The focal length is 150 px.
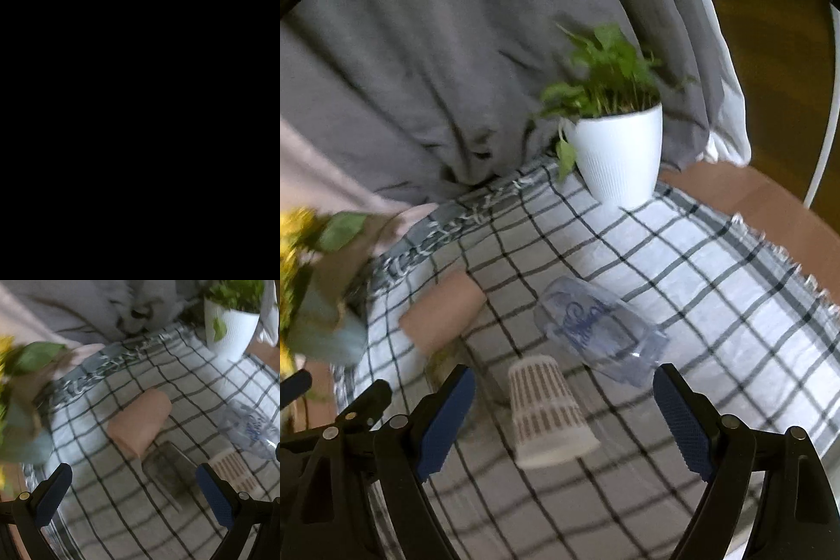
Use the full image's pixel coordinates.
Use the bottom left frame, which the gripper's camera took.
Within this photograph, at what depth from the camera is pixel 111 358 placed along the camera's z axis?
35.7 centimetres

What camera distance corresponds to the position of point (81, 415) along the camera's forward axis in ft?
1.075

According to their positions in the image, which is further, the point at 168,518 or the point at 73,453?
the point at 73,453

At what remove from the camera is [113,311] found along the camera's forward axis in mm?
273

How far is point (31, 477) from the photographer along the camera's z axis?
27.7 centimetres

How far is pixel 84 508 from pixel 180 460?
193 mm

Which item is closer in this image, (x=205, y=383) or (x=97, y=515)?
(x=97, y=515)

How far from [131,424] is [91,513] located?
180 millimetres

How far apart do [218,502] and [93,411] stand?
0.996 ft

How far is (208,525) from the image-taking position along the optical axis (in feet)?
0.617

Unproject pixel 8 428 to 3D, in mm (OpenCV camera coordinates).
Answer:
(-200, 13, 166)

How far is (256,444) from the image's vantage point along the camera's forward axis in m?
0.184

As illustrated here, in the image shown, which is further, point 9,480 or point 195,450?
point 9,480

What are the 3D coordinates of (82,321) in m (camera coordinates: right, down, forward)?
(-0.134, -0.235, 0.284)

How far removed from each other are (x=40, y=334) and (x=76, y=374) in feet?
0.474

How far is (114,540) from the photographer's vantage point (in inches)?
7.84

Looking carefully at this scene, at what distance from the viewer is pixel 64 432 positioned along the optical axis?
315 mm
